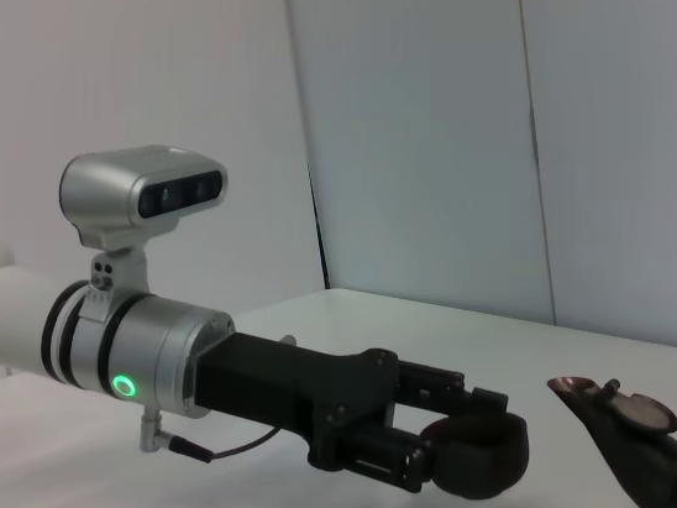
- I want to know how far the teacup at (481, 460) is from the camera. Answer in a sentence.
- The teacup at (481, 460) appears at a camera distance of 0.320m.
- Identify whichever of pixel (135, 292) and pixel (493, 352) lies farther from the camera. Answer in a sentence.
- Of pixel (135, 292) and pixel (493, 352), the one with the larger depth is pixel (493, 352).
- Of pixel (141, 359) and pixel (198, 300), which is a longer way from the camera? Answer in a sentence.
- Of pixel (141, 359) and pixel (198, 300), the camera is farther from pixel (198, 300).
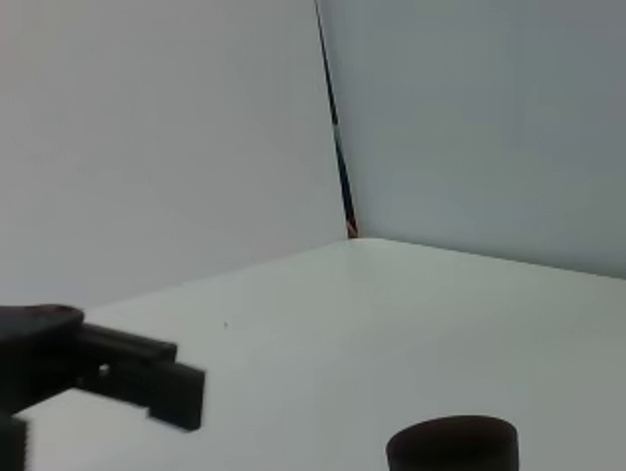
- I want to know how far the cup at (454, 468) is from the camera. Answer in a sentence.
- The cup at (454, 468) appears at a camera distance of 0.443m.
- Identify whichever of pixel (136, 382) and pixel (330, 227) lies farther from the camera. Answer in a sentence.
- Of pixel (136, 382) and pixel (330, 227), the one with the larger depth is pixel (330, 227).
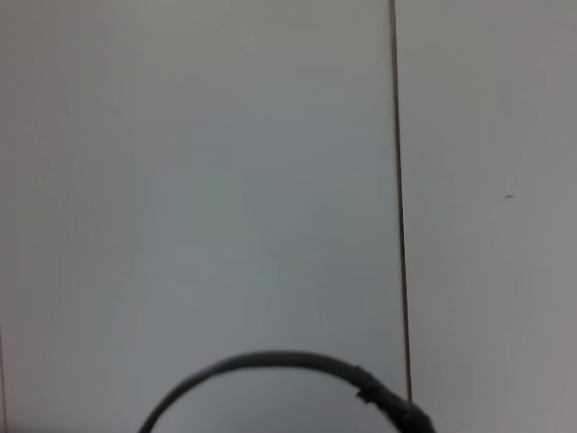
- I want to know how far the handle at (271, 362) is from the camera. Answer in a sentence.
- The handle at (271, 362) appears at a camera distance of 0.456m.
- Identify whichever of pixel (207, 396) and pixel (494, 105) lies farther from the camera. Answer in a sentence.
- Of pixel (207, 396) and pixel (494, 105), the one with the larger depth is pixel (207, 396).
